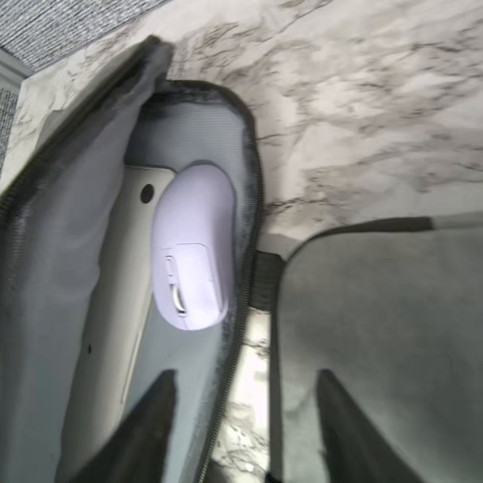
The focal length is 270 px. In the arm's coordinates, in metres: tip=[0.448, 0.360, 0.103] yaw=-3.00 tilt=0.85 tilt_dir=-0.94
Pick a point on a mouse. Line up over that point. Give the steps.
Mouse: at (189, 251)
Going straight down, the gripper lands at: (288, 373)
Gap right in the picture ≈ -0.058 m
Gap up in the picture ≈ 0.059 m
Picture right, in the arm's axes = (cos(yaw), sin(yaw)) = (cos(-3.00), sin(-3.00)) = (-0.990, -0.141)
Picture up, in the arm's axes = (-sin(yaw), cos(yaw)) = (0.141, -0.990)
Move = gap right * picture right + gap up * picture up = -0.058 * (-0.990, -0.141) + 0.059 * (0.141, -0.990) = (0.066, -0.050) m
Goal = tip + move = (0.448, 0.360) + (0.066, -0.050) = (0.514, 0.310) m
Length of the move = sqrt(0.066^2 + (-0.050)^2) = 0.083 m
Lined up before the move (within 0.02 m)? 0.083 >= 0.02, so no
